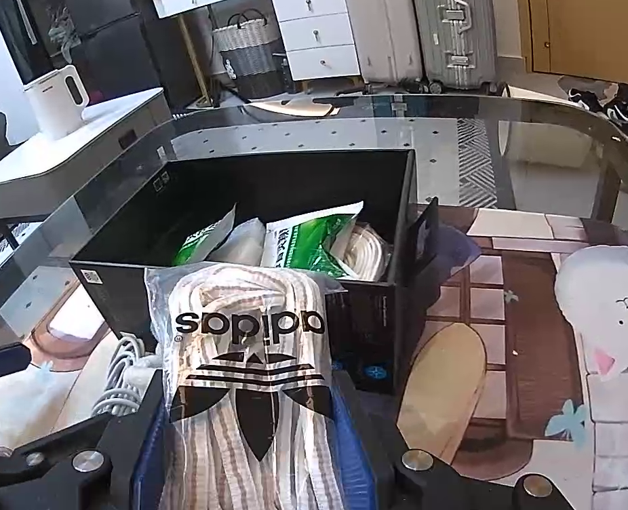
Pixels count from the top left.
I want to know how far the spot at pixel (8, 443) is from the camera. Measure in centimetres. 19
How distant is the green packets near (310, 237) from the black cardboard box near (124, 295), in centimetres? 11
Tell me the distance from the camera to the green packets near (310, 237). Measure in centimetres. 25
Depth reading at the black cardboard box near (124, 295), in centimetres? 21
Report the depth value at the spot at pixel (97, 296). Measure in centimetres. 22
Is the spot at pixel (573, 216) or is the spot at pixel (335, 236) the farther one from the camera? spot at pixel (573, 216)
